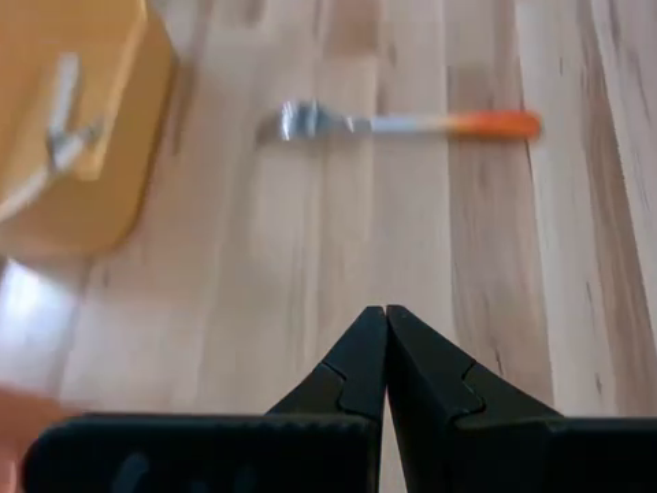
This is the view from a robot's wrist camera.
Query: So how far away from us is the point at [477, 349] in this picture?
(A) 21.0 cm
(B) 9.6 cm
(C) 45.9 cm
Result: A
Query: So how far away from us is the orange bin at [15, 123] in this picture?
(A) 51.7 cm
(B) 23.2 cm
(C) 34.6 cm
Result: C
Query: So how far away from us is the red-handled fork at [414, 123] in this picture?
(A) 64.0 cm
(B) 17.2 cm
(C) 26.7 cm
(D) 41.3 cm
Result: C
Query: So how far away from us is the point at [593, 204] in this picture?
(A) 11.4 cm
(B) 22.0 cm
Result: B
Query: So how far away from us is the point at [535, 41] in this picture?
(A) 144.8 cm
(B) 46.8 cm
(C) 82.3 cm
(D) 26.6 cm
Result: D
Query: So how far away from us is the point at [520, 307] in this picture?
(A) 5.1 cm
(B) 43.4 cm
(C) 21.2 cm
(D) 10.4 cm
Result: C
